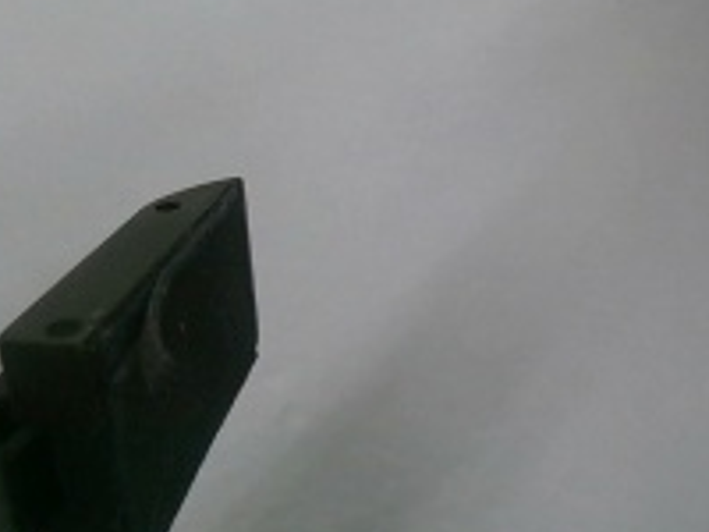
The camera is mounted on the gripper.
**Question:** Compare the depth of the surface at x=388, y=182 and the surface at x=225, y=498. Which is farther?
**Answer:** surface at x=388, y=182

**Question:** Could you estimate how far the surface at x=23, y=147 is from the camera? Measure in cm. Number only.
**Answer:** 17.3

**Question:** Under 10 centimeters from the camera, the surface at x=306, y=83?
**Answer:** No.

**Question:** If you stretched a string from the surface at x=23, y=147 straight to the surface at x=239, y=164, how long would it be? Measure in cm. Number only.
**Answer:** 4.4

